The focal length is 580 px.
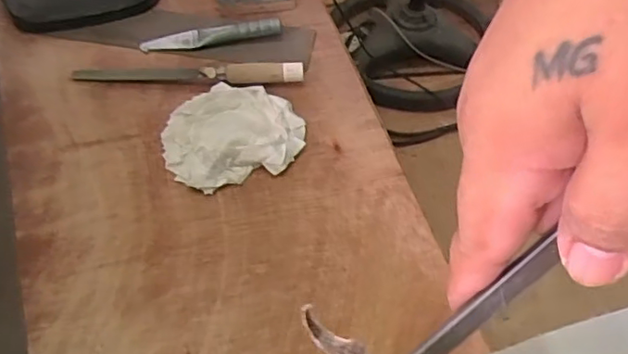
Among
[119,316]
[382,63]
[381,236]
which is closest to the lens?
[119,316]

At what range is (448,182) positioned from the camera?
1.166 meters

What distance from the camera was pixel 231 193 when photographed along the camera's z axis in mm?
710

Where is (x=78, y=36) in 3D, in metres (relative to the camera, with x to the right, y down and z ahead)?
(-0.353, -0.210, 0.869)

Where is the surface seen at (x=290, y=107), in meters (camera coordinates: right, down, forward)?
(-0.032, -0.094, 0.784)

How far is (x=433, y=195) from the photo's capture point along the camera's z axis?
1.161 m

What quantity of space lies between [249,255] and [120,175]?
0.198 meters

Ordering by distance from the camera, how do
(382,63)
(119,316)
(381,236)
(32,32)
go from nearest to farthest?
(119,316), (381,236), (32,32), (382,63)

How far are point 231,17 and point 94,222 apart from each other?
0.390 meters

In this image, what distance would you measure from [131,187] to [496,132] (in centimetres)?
61.7

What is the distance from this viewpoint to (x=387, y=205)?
706 millimetres

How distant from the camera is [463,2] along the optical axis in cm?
143.7

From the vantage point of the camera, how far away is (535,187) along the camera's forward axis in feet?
0.526

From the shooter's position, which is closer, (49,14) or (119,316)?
(119,316)

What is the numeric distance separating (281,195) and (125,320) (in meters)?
0.228

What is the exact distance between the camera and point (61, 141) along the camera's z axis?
0.743m

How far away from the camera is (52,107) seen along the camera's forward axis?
767 mm

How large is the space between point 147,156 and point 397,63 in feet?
2.247

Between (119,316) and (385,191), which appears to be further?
(385,191)

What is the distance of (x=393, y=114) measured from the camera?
1.199 m

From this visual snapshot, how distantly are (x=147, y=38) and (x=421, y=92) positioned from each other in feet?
1.902

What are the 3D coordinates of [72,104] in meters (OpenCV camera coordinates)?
(-0.321, -0.097, 0.773)

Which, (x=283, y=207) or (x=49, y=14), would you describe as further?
(x=49, y=14)
